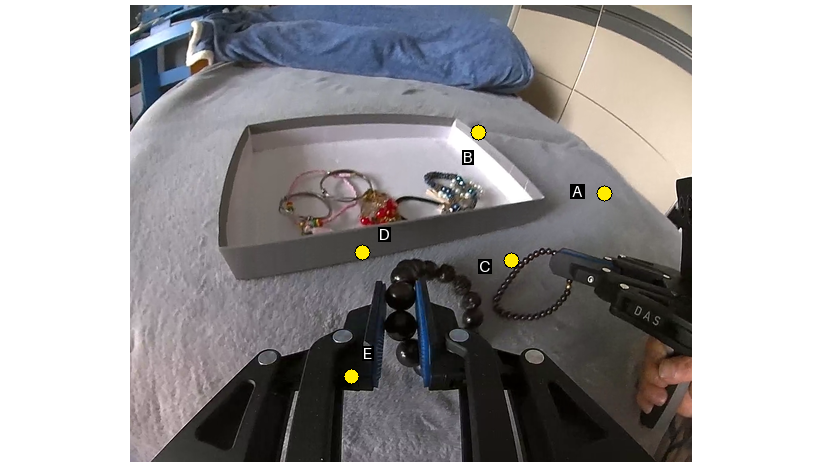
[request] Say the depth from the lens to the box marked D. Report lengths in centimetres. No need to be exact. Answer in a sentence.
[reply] The box marked D has a depth from the camera of 17 cm.
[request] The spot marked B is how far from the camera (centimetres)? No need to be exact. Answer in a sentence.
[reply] In this image, the depth of the spot marked B is roughly 44 cm.
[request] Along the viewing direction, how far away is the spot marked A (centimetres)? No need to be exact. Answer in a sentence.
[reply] The range from the camera to the spot marked A is 41 cm.
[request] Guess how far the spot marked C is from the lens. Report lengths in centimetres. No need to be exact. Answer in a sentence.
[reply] From the viewpoint of this photo, the spot marked C is 21 cm away.
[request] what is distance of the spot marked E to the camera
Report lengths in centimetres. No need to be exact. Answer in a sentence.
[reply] The spot marked E appears at a camera distance of 6 cm.
